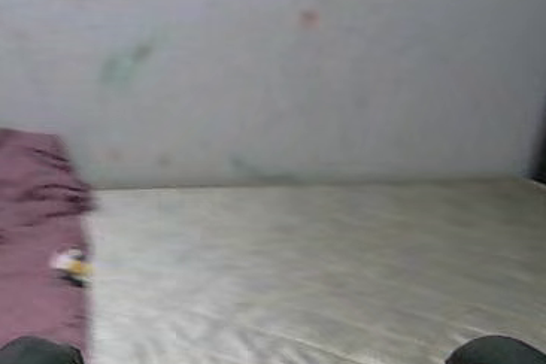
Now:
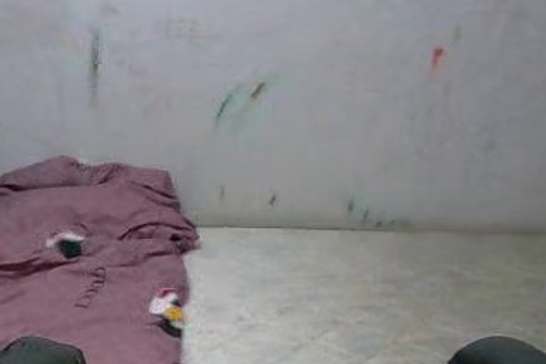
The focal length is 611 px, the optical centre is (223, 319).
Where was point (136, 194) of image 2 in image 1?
[27, 158]
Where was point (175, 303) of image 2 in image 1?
[78, 258]
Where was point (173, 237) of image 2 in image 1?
[69, 198]
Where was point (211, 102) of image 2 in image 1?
[96, 64]
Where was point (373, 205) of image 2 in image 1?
[258, 161]
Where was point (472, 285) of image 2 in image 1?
[351, 229]
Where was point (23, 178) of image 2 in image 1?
out of view
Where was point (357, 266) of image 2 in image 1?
[247, 217]
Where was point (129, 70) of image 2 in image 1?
[10, 33]
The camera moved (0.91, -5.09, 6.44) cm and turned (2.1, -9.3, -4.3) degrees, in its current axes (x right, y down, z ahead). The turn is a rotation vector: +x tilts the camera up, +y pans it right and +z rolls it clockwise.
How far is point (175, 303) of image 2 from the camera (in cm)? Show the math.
Same point in image 1: (78, 258)
Lens distortion: small
With the camera's turn undone = (78, 258) rotated by (-2.1, 9.3, 4.3) degrees = (184, 275)
Shift in y = 275 − 303 = -28 px
Pixels from centre = 275 − 319 = -44 px
Depth = (focal length × move down − pixels from centre × move ahead) ÷ shift = (611 × (-5.09) − (-44) × 6.44) ÷ (-28) = (-3109.99 − (-283.36)) ÷ (-28) = -2826.63 ÷ (-28) = 101.0 cm
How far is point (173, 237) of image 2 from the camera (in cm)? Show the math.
Same point in image 1: (69, 198)
Lens distortion: small
With the camera's turn undone = (69, 198) rotated by (-2.1, 9.3, 4.3) degrees = (180, 217)
Shift in y = 217 − 237 = -20 px
Pixels from centre = 217 − 319 = -102 px
Depth = (focal length × move down − pixels from centre × move ahead) ÷ shift = (611 × (-5.09) − (-102) × 6.44) ÷ (-20) = (-3109.99 − (-656.88)) ÷ (-20) = -2453.11 ÷ (-20) = 122.7 cm
